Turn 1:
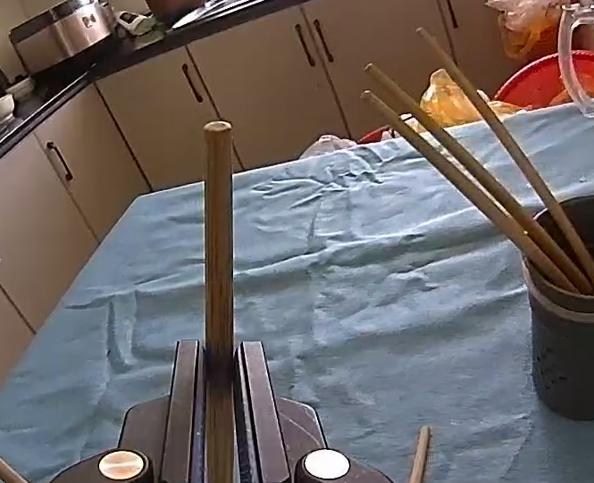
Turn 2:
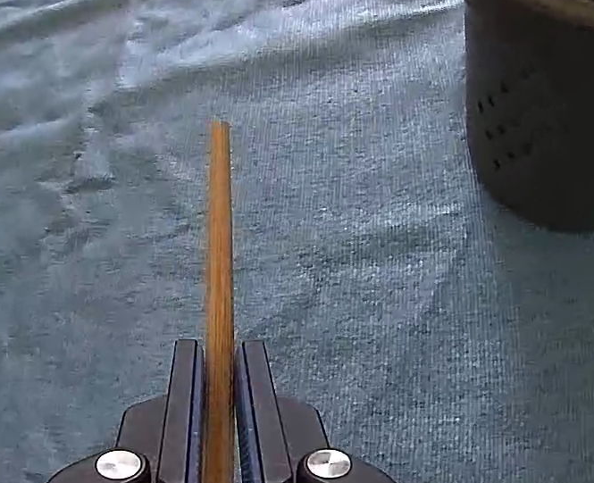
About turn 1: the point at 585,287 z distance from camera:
10.6 inches
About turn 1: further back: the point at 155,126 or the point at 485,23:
the point at 155,126
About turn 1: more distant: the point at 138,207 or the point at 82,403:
the point at 138,207
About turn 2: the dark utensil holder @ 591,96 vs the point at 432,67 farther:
the point at 432,67
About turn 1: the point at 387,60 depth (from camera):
57.6 inches
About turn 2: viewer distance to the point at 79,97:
9.9 inches
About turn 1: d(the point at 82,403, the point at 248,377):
14.5 inches
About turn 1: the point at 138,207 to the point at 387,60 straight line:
39.4 inches
